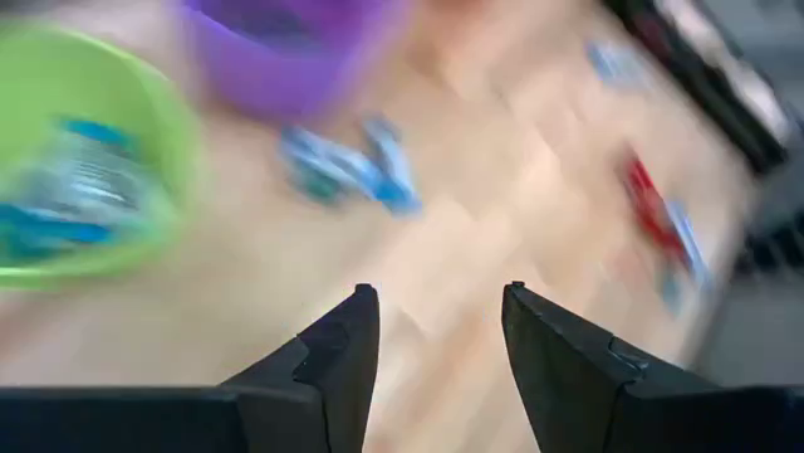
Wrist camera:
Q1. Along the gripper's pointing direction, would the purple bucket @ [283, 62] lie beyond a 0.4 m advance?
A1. no

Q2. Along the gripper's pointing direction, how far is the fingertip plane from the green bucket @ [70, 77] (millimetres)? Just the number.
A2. 187

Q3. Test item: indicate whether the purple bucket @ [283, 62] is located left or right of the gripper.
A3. left

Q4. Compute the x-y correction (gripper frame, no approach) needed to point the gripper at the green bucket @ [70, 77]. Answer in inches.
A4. left: 9.1, then up: 2.3

